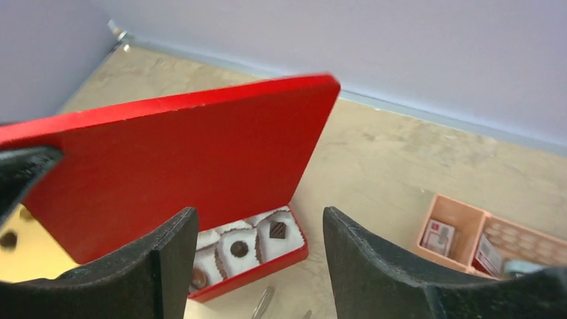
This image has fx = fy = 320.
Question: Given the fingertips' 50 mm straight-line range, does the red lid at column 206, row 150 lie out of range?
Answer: Yes

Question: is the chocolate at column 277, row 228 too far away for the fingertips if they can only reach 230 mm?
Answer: Yes

